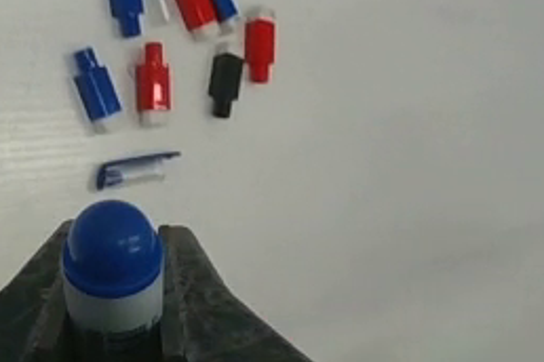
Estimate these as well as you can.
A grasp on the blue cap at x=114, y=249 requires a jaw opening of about 0.5 inches.
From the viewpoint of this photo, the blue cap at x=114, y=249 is 3.9 inches away.
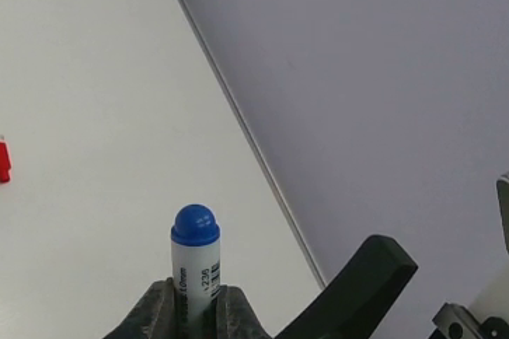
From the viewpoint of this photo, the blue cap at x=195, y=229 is 5.2 inches away.
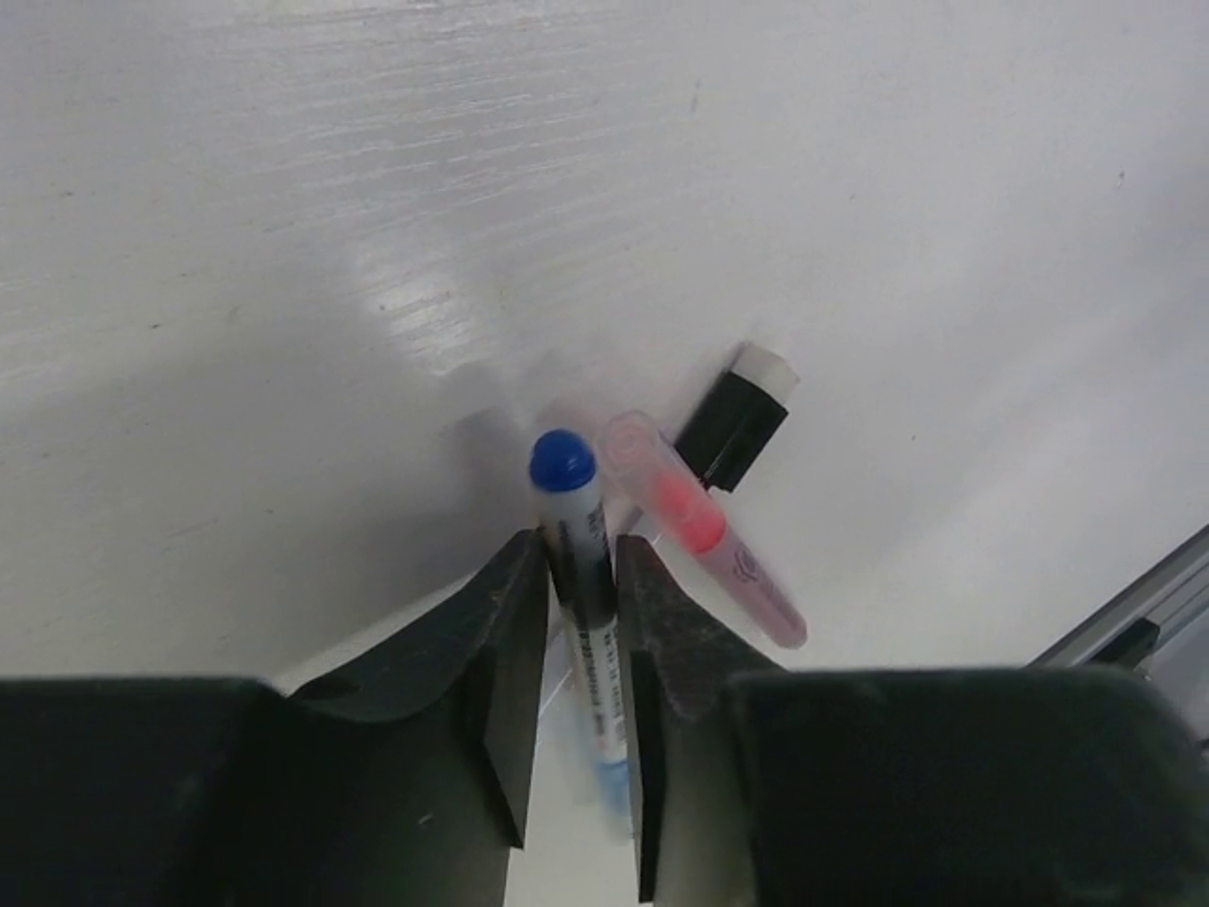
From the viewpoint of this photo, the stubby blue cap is 4.8 inches away.
